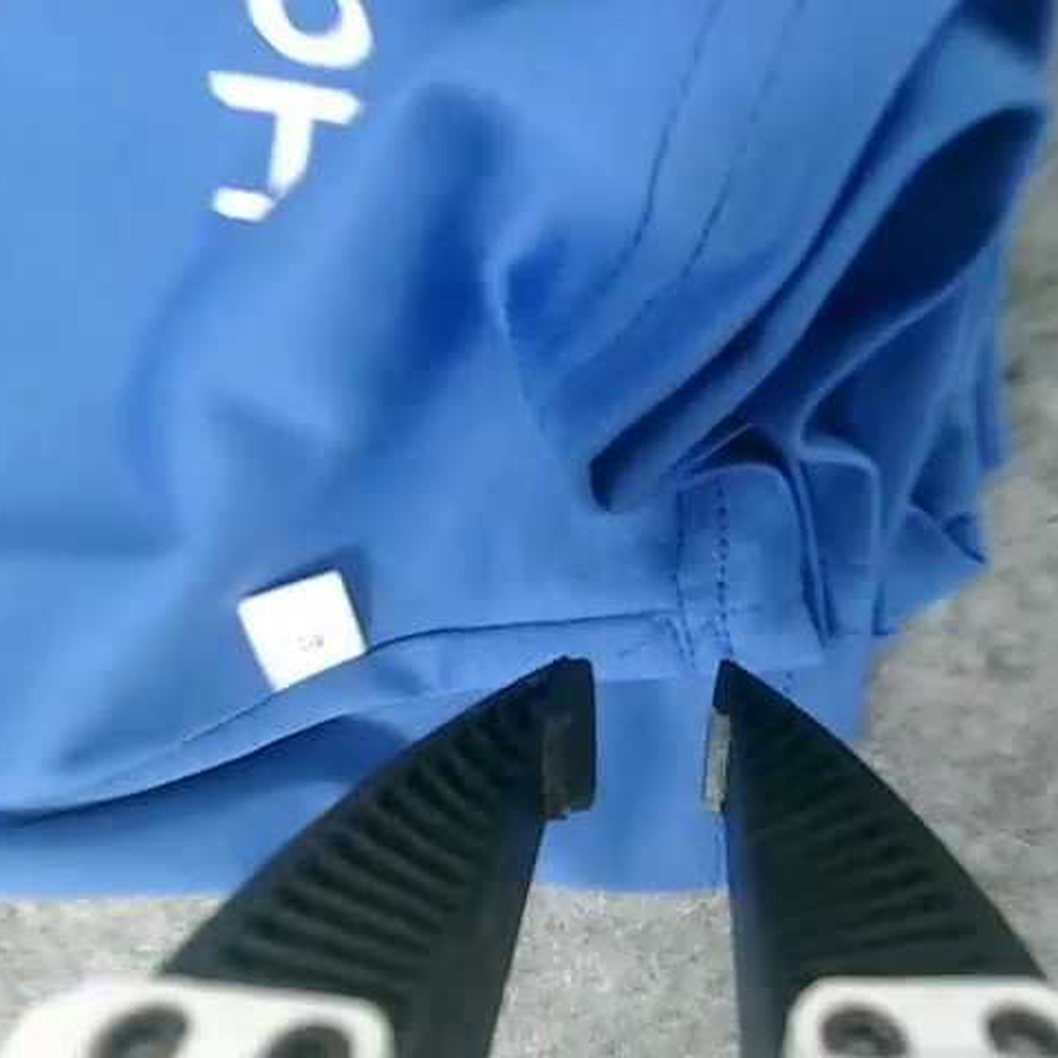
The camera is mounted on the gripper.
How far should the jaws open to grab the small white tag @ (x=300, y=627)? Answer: roughly 1.8 cm
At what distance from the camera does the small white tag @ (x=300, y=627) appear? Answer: roughly 16.2 cm
